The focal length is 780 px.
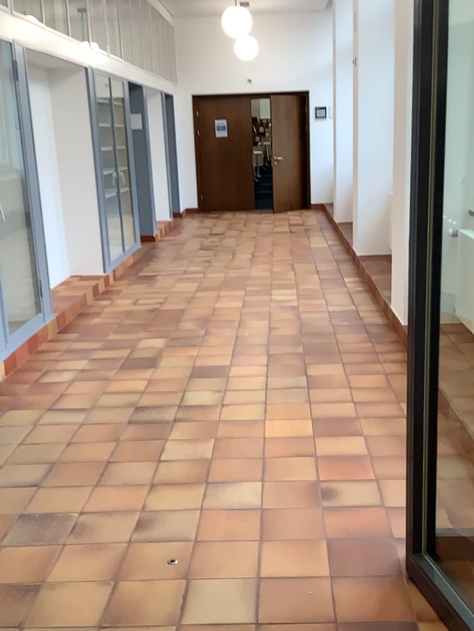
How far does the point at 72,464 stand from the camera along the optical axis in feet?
12.1

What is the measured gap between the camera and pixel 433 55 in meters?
2.44

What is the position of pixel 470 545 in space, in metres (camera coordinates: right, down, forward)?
(0.84, 0.82, 2.79)

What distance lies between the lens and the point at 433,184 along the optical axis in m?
2.46

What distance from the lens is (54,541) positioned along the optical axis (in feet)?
9.85

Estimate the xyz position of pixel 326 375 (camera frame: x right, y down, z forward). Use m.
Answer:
(0.56, 0.38, 4.86)

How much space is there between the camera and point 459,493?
3162 mm

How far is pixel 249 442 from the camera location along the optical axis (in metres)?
3.89

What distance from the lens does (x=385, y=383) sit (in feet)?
15.4

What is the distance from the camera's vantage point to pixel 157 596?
2.63 m

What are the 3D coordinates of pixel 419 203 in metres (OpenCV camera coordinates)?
(0.58, -0.36, 2.48)

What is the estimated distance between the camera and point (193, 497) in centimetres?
332
